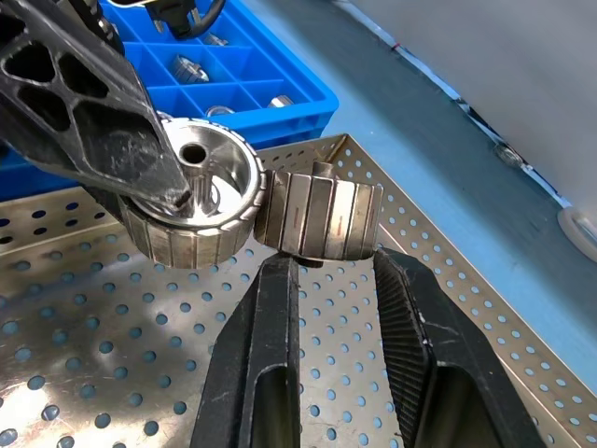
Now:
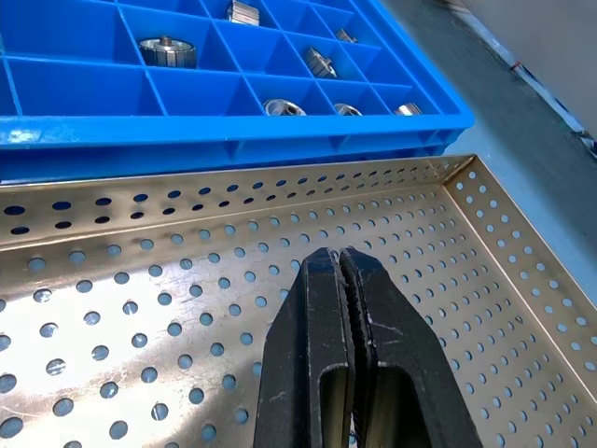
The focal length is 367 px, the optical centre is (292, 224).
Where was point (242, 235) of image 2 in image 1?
[124, 241]
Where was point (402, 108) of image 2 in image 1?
[274, 101]
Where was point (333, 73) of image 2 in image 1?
[204, 77]
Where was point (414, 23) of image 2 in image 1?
[295, 18]
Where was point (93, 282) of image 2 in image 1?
out of view
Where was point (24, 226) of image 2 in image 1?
out of view
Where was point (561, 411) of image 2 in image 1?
hidden
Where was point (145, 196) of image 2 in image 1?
[6, 220]
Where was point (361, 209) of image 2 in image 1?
hidden
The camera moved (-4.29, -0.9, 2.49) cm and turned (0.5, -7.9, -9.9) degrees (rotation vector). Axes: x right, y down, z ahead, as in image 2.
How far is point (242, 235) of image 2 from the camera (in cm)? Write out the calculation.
In image 1: (124, 241)
Lens distortion: small
With the camera's turn undone = (124, 241) rotated by (-0.5, 7.9, 9.9) degrees = (181, 220)
Disparity in x = 181 − 242 = -61 px
Pixels from centre = 181 − 292 = -111 px
Depth = (focal length × move right − pixels from centre × move ahead) / disparity = (367 × (-4.29) − (-111) × 2.49) / (-61) = (-1574.43 − (-276.39)) / (-61) = -1298.04 / (-61) = 21.3 cm
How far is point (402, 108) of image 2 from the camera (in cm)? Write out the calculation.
In image 1: (274, 101)
Lens distortion: small
With the camera's turn undone = (274, 101) rotated by (-0.5, 7.9, 9.9) degrees = (346, 107)
Disparity in x = 346 − 402 = -56 px
Pixels from centre = 346 − 292 = 54 px
Depth = (focal length × move right − pixels from centre × move ahead) / disparity = (367 × (-4.29) − 54 × 2.49) / (-56) = (-1574.43 − 134.46) / (-56) = -1708.89 / (-56) = 30.5 cm
